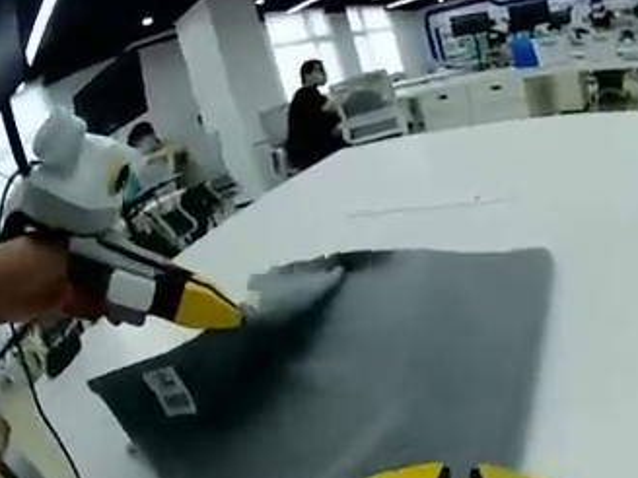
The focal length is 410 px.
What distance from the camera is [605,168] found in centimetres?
51.4

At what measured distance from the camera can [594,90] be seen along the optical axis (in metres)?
4.099

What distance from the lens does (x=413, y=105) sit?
284.6 cm

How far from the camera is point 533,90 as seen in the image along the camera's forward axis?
245.9 cm

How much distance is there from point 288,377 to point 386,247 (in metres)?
0.258

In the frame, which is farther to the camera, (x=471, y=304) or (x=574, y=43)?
(x=574, y=43)

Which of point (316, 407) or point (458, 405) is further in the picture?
point (316, 407)

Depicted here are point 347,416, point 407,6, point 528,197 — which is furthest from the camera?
point 407,6

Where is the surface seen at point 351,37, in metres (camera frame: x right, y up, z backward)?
(0.307, 3.207, -6.041)

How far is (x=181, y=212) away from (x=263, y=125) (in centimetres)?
102.4

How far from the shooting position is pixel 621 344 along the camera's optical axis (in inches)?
8.76

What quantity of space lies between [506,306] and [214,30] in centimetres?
427.7

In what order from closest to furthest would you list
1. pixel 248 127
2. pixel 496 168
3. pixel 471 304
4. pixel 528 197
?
pixel 471 304 → pixel 528 197 → pixel 496 168 → pixel 248 127

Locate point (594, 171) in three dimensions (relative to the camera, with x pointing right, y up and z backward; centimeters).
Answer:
(40.7, 11.3, -51.5)

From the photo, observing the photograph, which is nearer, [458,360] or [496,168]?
[458,360]

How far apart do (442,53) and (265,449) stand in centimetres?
632.7

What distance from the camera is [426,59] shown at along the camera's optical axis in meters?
5.734

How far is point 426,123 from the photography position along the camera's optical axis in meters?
2.805

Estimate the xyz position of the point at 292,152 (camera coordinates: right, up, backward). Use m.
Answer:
(-0.206, 0.606, -2.884)

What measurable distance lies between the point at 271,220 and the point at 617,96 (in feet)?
16.595

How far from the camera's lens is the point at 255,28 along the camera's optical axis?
414.9cm

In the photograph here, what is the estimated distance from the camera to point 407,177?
80.3cm

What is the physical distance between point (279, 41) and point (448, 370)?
5891 mm
